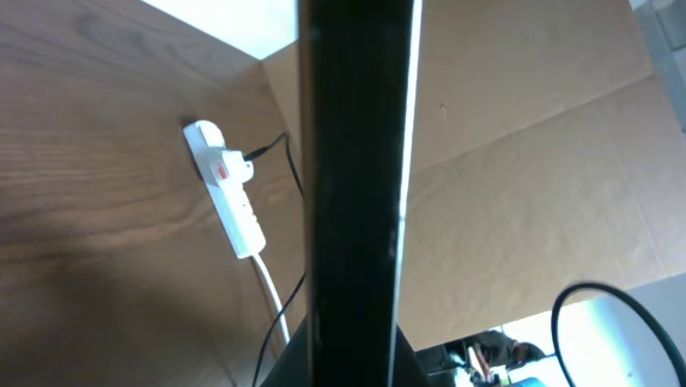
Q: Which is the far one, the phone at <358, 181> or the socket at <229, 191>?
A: The socket
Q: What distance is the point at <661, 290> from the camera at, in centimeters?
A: 302.6 centimeters
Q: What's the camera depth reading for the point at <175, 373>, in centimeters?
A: 38.4 centimeters
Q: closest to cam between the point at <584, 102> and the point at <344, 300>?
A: The point at <344, 300>
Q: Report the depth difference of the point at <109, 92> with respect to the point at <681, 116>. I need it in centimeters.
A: -211.6 centimeters
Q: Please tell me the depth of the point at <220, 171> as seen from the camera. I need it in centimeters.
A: 53.0 centimeters
